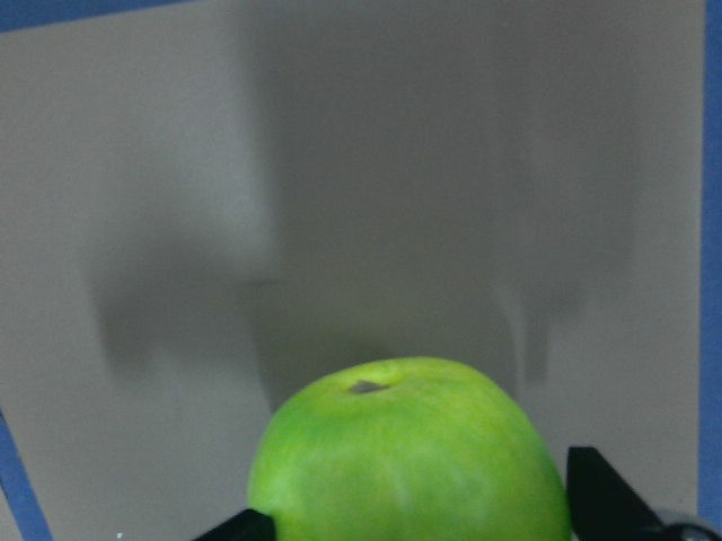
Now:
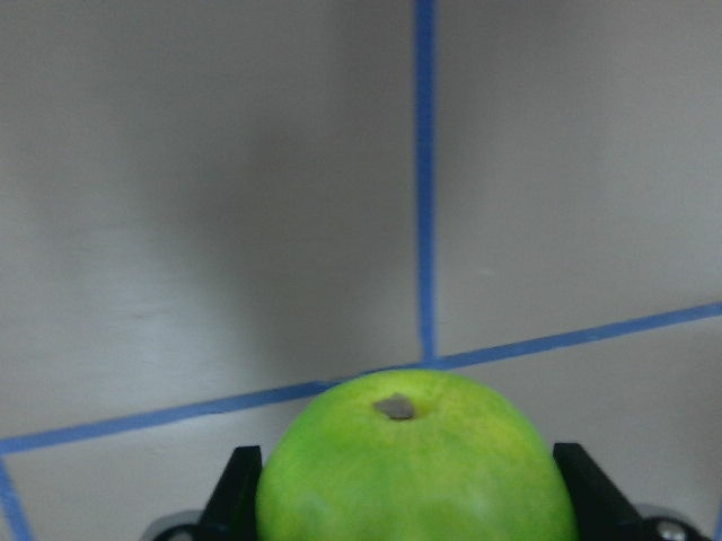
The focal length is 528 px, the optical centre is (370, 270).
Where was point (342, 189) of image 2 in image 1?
out of view
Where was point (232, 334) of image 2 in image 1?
out of view
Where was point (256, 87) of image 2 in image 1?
out of view
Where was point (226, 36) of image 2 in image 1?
out of view
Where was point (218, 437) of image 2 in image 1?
out of view
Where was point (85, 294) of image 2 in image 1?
out of view
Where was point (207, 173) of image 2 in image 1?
out of view
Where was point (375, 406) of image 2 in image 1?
moved
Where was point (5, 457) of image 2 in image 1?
out of view
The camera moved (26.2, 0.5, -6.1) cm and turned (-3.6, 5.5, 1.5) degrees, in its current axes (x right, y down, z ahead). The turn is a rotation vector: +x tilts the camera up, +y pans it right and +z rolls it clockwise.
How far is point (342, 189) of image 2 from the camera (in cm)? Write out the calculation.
Same point in image 1: out of view, so can't triangulate
Estimated depth ≈ 26.4 cm
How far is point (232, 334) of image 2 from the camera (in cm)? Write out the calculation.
Same point in image 1: out of view, so can't triangulate
Estimated depth ≈ 28.5 cm
